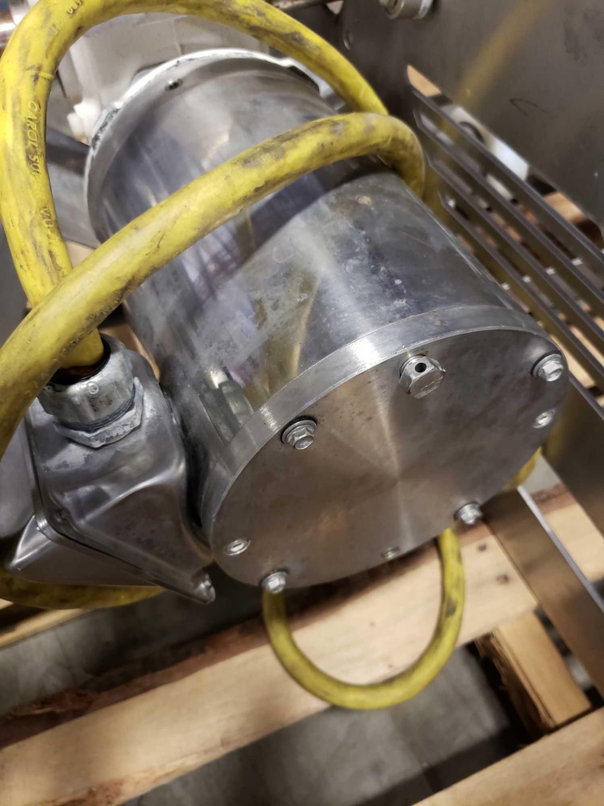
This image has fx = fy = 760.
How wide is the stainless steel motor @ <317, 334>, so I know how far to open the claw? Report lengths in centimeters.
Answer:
19.0
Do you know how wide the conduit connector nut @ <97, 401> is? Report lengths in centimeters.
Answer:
4.1
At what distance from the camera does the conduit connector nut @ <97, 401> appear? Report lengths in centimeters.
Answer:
33.3
